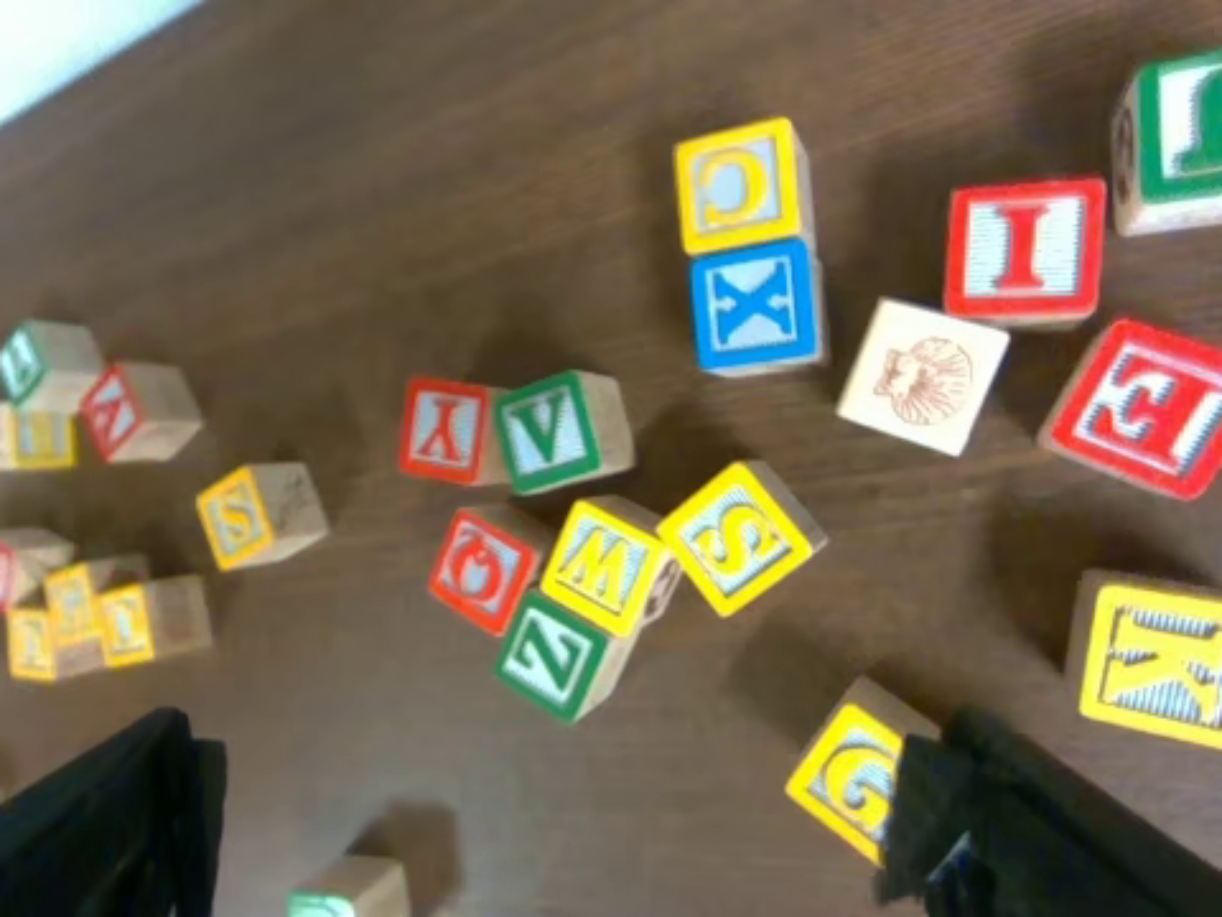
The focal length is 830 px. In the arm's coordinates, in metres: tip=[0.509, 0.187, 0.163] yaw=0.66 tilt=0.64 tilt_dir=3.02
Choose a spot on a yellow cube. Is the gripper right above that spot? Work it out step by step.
Yellow cube: at (1169, 645)
Going straight down, the gripper lands at: (763, 593)
Gap right in the picture ≈ 0.085 m
Gap up in the picture ≈ -0.004 m
Picture right, in the arm's axes = (cos(yaw), sin(yaw)) = (cos(0.66), sin(0.66)) = (0.790, 0.613)
Picture up, in the arm's axes = (-sin(yaw), cos(yaw)) = (-0.613, 0.790)
Move = gap right × picture right + gap up × picture up = 0.085 × (0.790, 0.613) + (-0.004) × (-0.613, 0.790) = (0.070, 0.049) m
New position = tip + move = (0.509, 0.187) + (0.070, 0.049) = (0.579, 0.236) m
Distance to move = √(0.070² + 0.049²) = 0.085 m
Lined up (within 0.02 m)? 0.085 ≥ 0.02, so no
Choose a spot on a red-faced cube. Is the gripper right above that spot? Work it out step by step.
Red-faced cube: at (1164, 396)
Going straight down, the gripper lands at: (763, 593)
Gap right in the picture ≈ 0.084 m
Gap up in the picture ≈ 0.048 m
Picture right, in the arm's axes = (cos(yaw), sin(yaw)) = (cos(0.66), sin(0.66)) = (0.790, 0.613)
Picture up, in the arm's axes = (-sin(yaw), cos(yaw)) = (-0.613, 0.790)
Move = gap right × picture right + gap up × picture up = 0.084 × (0.790, 0.613) + 0.048 × (-0.613, 0.790) = (0.037, 0.089) m
New position = tip + move = (0.509, 0.187) + (0.037, 0.089) = (0.546, 0.276) m
Distance to move = √(0.037² + 0.089²) = 0.096 m
Lined up (within 0.02 m)? 0.096 ≥ 0.02, so no
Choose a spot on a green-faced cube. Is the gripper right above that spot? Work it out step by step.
Green-faced cube: at (1220, 136)
Going straight down, the gripper lands at: (763, 593)
Gap right in the picture ≈ 0.093 m
Gap up in the picture ≈ 0.102 m
Picture right, in the arm's axes = (cos(yaw), sin(yaw)) = (cos(0.66), sin(0.66)) = (0.790, 0.613)
Picture up, in the arm's axes = (-sin(yaw), cos(yaw)) = (-0.613, 0.790)
Move = gap right × picture right + gap up × picture up = 0.093 × (0.790, 0.613) + 0.102 × (-0.613, 0.790) = (0.011, 0.138) m
New position = tip + move = (0.509, 0.187) + (0.011, 0.138) = (0.520, 0.325) m
Distance to move = √(0.011² + 0.138²) = 0.138 m
Lined up (within 0.02 m)? 0.138 ≥ 0.02, so no
